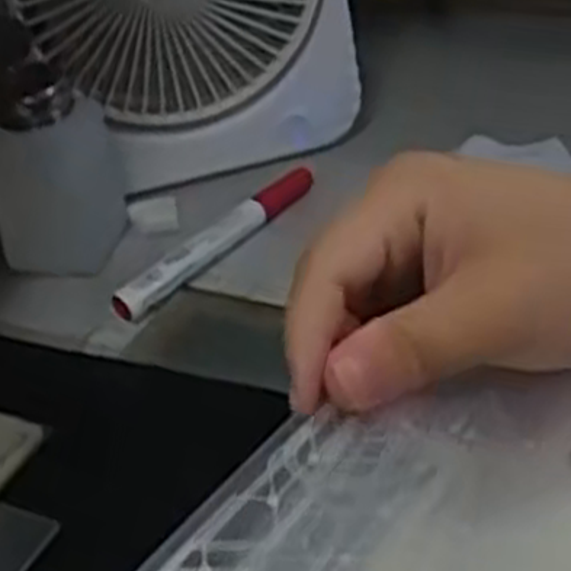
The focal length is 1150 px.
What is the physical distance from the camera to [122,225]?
2.019 ft

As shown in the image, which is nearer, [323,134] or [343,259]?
[343,259]

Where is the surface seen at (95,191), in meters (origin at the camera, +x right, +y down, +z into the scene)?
(-0.100, -0.049, 0.597)

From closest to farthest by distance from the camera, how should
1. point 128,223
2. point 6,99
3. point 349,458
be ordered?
1. point 349,458
2. point 6,99
3. point 128,223

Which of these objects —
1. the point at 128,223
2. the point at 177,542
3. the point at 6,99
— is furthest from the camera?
the point at 128,223

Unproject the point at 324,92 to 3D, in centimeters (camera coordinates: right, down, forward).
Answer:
(2.2, -10.8, 63.9)

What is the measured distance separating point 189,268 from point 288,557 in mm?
284

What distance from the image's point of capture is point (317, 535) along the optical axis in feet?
1.02

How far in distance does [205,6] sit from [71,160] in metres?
0.12

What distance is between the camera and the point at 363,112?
2.187ft

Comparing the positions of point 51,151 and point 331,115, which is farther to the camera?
point 331,115

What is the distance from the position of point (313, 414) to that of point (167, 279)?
0.784 ft

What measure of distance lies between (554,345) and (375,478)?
0.07m

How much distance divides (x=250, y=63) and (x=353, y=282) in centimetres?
31.4

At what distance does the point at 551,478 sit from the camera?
33.7 cm

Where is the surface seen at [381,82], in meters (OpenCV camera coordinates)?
(0.058, -0.123, 0.695)

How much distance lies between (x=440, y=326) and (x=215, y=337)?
202 millimetres

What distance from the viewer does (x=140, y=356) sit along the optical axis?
1.716ft

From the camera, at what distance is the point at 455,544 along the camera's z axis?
0.32 meters

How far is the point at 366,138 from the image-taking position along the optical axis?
67.9cm

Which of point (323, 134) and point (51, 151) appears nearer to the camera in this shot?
point (51, 151)

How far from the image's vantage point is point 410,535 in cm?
31.7

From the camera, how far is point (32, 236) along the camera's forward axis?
0.59 meters
